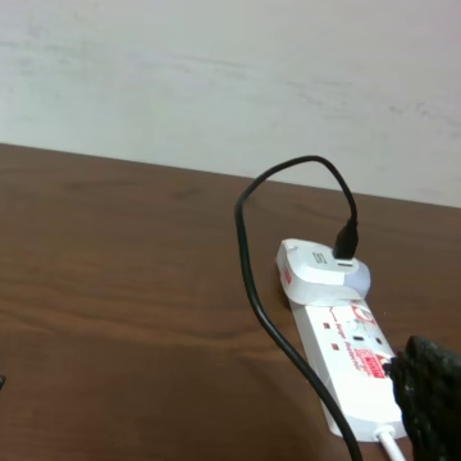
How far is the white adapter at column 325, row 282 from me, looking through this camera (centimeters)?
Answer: ~33 centimeters
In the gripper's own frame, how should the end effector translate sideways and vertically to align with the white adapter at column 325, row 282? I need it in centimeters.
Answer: right: 12 centimeters; down: 11 centimeters
